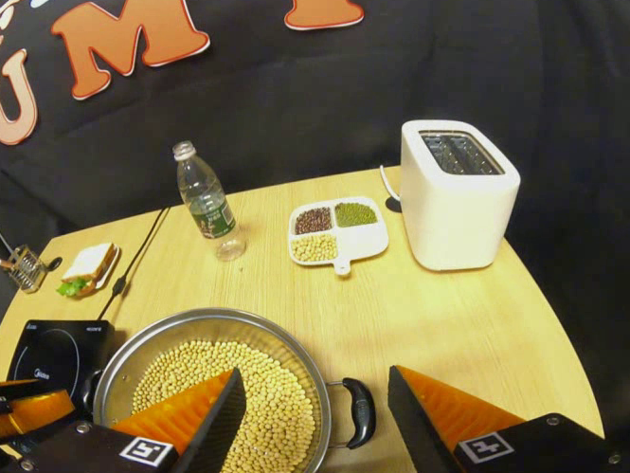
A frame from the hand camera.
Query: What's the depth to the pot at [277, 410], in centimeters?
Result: 27.5 centimeters
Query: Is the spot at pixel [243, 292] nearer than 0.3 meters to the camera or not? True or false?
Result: False
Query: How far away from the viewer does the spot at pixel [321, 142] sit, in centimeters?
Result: 71.5 centimeters
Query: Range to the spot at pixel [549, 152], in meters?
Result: 0.611 meters
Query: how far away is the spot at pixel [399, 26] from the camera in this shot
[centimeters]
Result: 50.0 centimeters
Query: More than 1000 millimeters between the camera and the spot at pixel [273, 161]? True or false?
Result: False
